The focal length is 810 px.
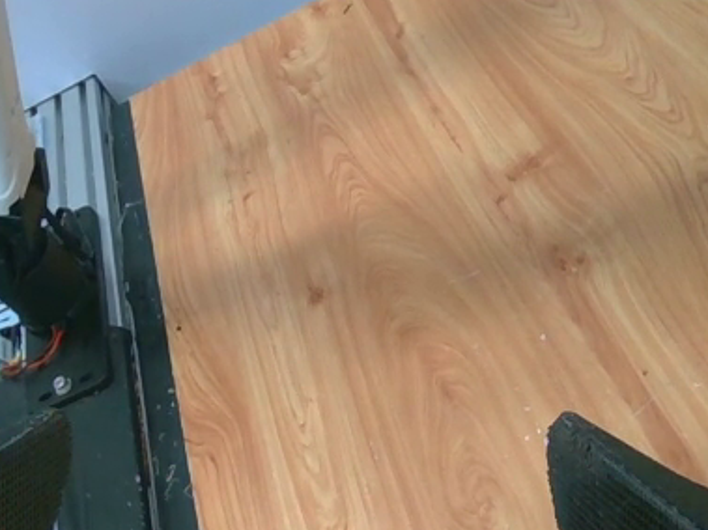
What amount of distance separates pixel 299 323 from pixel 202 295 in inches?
3.64

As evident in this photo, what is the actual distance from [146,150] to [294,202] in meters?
0.19

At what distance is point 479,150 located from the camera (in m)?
0.59

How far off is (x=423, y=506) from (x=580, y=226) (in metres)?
0.20

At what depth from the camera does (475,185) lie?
22.41 inches

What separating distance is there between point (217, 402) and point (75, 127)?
0.40 metres

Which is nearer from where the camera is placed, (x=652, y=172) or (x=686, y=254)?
(x=686, y=254)

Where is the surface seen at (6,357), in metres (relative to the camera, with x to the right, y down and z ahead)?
(-0.278, 0.074, 0.631)

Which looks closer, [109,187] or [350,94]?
[350,94]

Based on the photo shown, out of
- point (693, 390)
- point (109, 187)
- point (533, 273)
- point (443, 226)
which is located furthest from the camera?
point (109, 187)

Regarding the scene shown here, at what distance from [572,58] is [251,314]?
304mm

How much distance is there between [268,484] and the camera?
480 mm

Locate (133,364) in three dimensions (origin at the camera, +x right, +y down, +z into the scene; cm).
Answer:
(-16.3, 7.4, 58.5)

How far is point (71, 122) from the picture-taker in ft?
2.67

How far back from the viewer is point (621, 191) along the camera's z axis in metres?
0.52

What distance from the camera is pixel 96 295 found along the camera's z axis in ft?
2.06

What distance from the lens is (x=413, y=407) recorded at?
0.48 m

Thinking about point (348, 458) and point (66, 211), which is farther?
point (66, 211)

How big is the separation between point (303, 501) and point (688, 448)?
21.4 centimetres

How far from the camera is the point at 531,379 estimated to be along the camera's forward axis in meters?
0.46

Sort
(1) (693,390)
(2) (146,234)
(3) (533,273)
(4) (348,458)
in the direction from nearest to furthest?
(1) (693,390) < (4) (348,458) < (3) (533,273) < (2) (146,234)

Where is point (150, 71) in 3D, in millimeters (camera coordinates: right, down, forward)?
(-217, -204, 867)

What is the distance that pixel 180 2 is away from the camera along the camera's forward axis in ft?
2.70
